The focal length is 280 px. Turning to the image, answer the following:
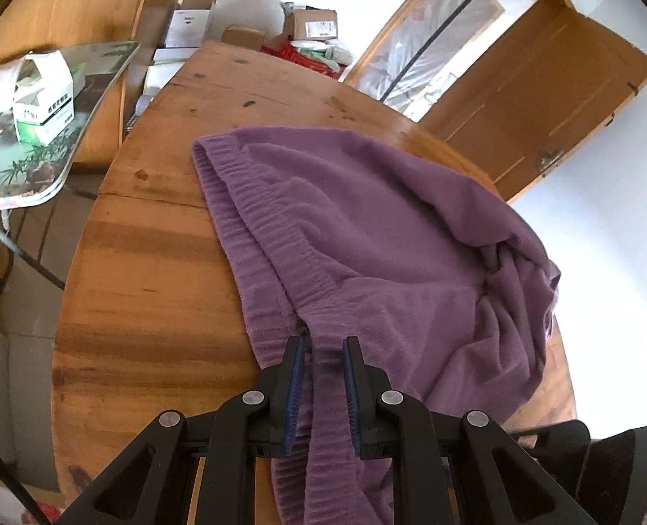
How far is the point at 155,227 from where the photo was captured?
0.14 m

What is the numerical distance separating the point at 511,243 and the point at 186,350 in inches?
11.88

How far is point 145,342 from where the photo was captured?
0.11m

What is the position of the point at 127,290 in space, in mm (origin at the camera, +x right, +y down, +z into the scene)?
(-103, 13, 118)

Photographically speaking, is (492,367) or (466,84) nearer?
(492,367)

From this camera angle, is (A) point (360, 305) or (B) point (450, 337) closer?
(A) point (360, 305)

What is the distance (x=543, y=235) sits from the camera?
121.1cm

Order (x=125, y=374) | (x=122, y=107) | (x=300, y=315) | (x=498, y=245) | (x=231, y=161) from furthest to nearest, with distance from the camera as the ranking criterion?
(x=122, y=107)
(x=498, y=245)
(x=231, y=161)
(x=300, y=315)
(x=125, y=374)

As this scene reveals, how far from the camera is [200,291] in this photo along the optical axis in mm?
140

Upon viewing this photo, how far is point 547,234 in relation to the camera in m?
1.19

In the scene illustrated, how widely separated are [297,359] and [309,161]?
0.17 meters

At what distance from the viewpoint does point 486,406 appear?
6.91 inches

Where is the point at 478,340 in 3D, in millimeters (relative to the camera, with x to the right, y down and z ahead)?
(134, 66, 206)

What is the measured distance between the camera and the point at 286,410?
73mm

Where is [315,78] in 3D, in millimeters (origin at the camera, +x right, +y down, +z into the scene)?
(-14, -311, 394)

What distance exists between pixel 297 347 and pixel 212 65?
36.2 centimetres

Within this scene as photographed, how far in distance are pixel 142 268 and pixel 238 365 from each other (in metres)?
0.07

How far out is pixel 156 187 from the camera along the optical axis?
155 millimetres

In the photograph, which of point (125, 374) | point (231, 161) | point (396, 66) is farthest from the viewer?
point (396, 66)

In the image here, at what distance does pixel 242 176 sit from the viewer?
17.6 cm

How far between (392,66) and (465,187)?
1.70 meters

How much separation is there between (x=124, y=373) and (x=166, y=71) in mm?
1189

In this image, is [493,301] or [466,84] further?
[466,84]
